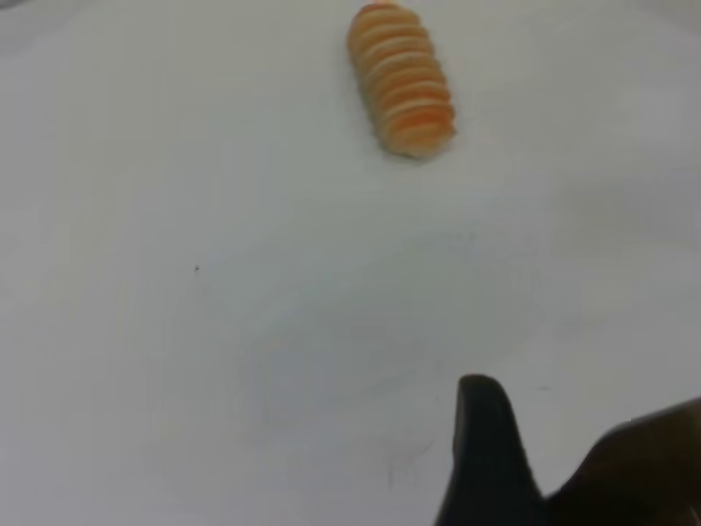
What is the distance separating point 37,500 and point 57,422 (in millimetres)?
51

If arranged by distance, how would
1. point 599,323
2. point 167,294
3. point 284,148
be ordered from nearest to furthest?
1. point 599,323
2. point 167,294
3. point 284,148

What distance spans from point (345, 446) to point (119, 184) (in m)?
0.280

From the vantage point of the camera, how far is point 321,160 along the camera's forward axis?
527mm

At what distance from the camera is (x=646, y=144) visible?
499mm

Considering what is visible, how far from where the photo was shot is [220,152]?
1.777ft

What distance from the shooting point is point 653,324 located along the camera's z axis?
44.2 centimetres

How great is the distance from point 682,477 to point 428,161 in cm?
27.3

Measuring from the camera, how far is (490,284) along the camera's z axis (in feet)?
1.531

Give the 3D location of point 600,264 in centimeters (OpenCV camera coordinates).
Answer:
(16.7, -0.4, 46.4)

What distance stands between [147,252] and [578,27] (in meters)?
0.389

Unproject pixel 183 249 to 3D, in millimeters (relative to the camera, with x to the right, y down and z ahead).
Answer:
(-132, -17, 508)

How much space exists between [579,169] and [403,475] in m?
0.255

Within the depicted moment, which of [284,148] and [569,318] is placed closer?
[569,318]

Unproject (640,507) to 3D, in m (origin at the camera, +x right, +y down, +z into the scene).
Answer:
(0.166, 0.139, 0.398)

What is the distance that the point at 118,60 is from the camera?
0.597 m

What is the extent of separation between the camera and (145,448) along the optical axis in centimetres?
44.7

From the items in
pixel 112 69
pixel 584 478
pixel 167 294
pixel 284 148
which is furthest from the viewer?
pixel 112 69

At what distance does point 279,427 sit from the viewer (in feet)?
1.449

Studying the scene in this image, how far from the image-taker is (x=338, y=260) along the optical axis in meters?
0.488

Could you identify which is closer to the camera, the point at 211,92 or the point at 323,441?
the point at 323,441

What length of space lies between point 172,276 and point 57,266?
0.303 feet

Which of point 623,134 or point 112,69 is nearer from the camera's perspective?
point 623,134
